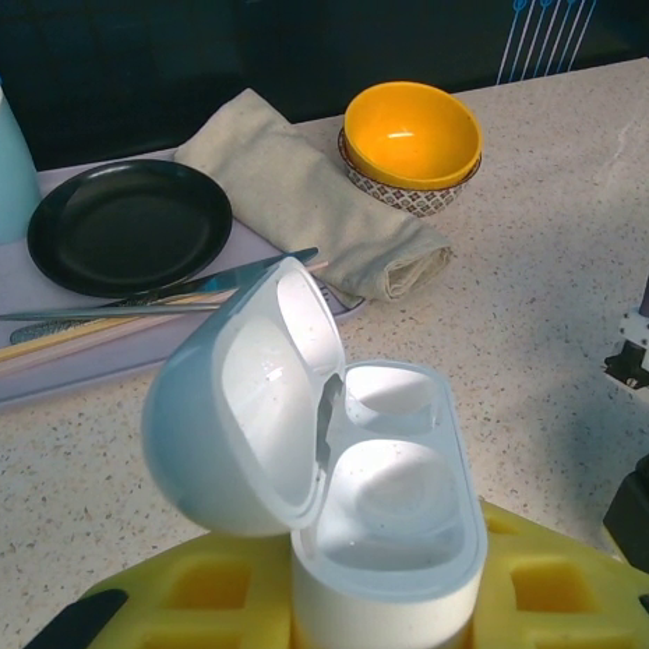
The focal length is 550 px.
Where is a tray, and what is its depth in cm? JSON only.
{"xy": [10, 398], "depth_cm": 34.5}
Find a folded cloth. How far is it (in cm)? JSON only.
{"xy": [303, 196], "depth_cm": 44.7}
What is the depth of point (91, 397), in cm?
35.6
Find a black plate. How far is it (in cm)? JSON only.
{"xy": [129, 224], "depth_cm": 42.9}
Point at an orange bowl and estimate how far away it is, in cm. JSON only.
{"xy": [415, 136], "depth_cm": 47.4}
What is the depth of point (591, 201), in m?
0.523
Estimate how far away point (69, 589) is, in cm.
29.1
